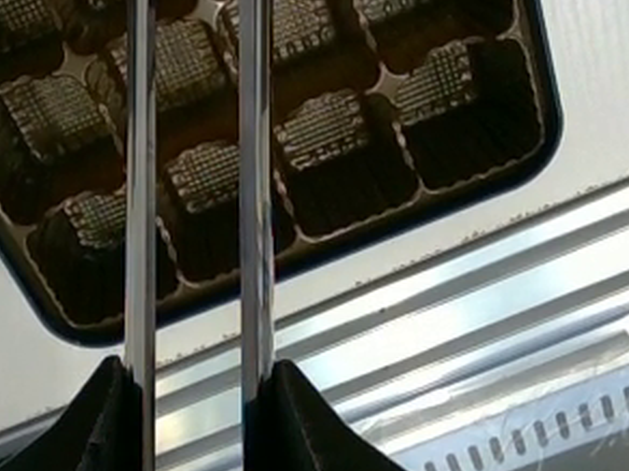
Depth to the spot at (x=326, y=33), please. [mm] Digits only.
301
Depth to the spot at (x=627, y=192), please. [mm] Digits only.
363
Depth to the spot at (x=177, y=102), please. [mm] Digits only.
304
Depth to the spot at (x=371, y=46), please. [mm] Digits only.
266
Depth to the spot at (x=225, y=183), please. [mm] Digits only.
314
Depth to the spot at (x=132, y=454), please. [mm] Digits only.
116
